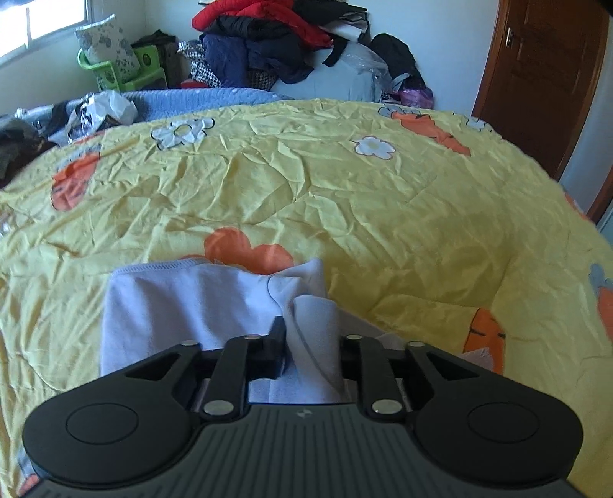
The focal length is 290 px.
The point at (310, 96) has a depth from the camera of 48 inches.
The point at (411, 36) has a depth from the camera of 50 inches.
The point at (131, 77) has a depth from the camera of 53 inches.
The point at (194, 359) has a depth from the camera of 3 inches.
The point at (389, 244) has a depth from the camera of 10 inches.
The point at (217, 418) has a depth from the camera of 2 inches.
